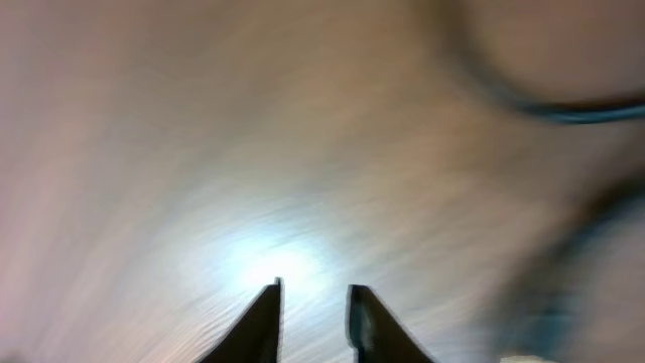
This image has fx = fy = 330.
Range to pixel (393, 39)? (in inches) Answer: The camera's distance to pixel (393, 39) comes out to 5.3 inches.
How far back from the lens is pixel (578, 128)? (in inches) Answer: Along the camera's viewing axis, pixel (578, 128) is 4.4 inches out.
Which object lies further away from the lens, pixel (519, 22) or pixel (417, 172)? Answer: Ranking pixel (519, 22) and pixel (417, 172) by depth, the farther comes out as pixel (417, 172).
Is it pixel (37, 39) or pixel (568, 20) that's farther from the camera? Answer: Between pixel (37, 39) and pixel (568, 20), the more distant from the lens is pixel (37, 39).
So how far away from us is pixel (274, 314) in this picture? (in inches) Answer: Relative to the camera, pixel (274, 314) sits at a depth of 3.1 inches.
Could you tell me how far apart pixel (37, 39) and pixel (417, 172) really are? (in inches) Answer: A straight line from pixel (37, 39) to pixel (417, 172) would be 12.3 inches long.
